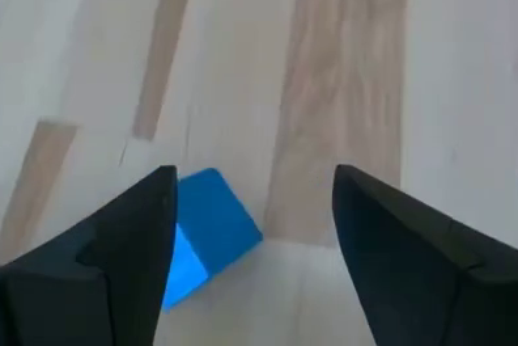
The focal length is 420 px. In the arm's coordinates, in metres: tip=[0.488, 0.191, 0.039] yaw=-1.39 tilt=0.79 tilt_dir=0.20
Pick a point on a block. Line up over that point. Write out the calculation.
Block: pixel (209, 231)
Spot straight below the gripper: (250, 212)
Offset right in the picture ~ -0.013 m
Offset up in the picture ~ -0.007 m
Picture right, in the arm's axes = (cos(yaw), sin(yaw)) = (cos(-1.39), sin(-1.39)) = (0.180, -0.984)
Picture up, in the arm's axes = (-sin(yaw), cos(yaw)) = (0.984, 0.180)
Move = offset right * picture right + offset up * picture up = -0.013 * (0.180, -0.984) + (-0.007) * (0.984, 0.180) = (-0.009, 0.012) m
Goal = tip + move = (0.488, 0.191) + (-0.009, 0.012) = (0.479, 0.203) m
Distance to move = sqrt((-0.009)**2 + 0.012**2) = 0.015 m
Lined up already (within 0.02 m)? 0.015 < 0.02, so yes
